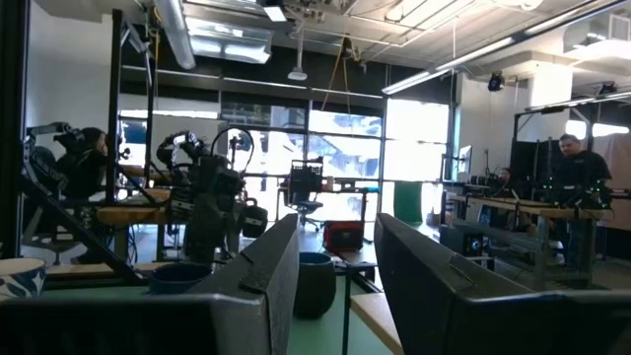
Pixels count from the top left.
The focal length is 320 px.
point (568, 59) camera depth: 4.08 m
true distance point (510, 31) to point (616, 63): 1.74 m
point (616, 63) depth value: 4.07 m
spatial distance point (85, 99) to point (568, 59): 5.59 m
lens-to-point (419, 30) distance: 3.68 m
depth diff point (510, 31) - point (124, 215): 2.18 m
